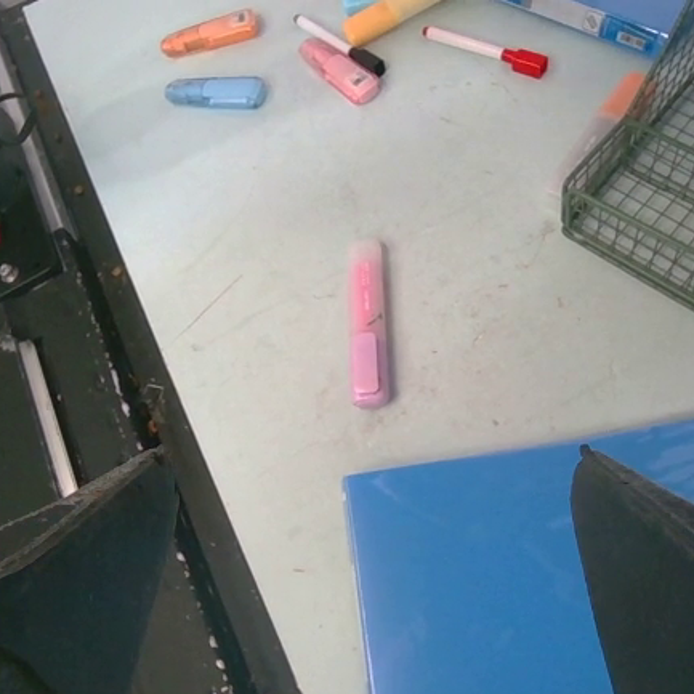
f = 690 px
Vertical direction of the pink highlighter @ [371, 385] from the blue folder @ [489, 677] in the frame: up
Left/right direction to push the pink highlighter @ [371, 385] to the blue folder @ [489, 677]: right.
